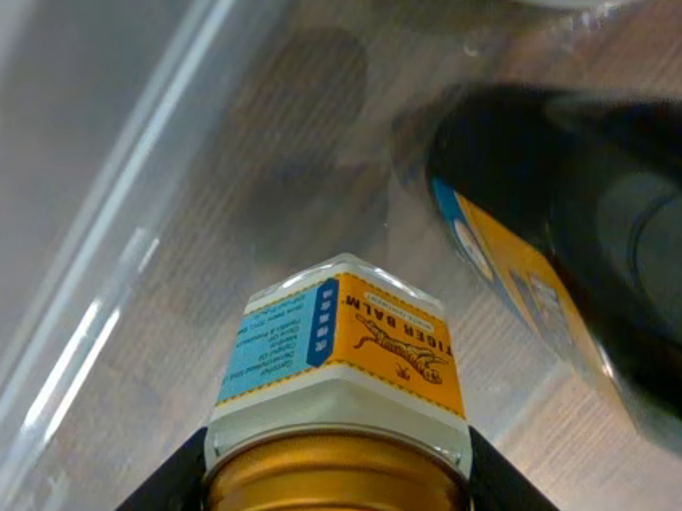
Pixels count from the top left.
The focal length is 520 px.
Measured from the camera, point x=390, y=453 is 0.068 metres away.
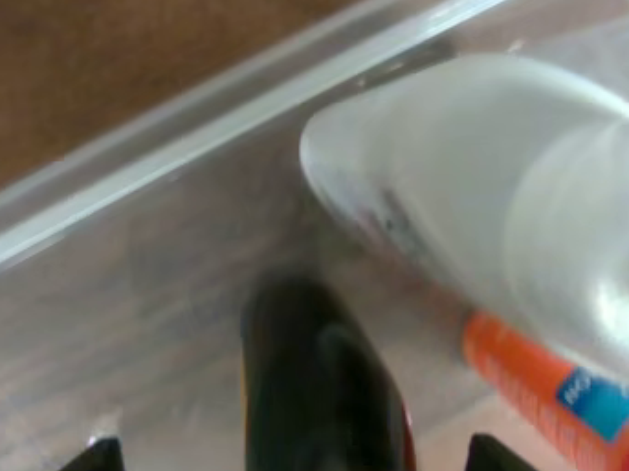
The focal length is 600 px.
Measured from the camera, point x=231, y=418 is 0.182 metres away.
